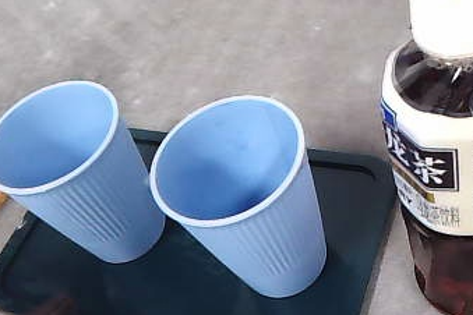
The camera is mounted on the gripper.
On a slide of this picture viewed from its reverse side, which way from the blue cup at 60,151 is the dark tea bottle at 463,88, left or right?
Left
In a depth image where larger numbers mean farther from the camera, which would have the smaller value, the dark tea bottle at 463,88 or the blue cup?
The dark tea bottle
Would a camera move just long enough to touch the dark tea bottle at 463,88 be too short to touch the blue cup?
Yes
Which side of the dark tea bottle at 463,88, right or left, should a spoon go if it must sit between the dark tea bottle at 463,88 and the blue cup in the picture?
Left
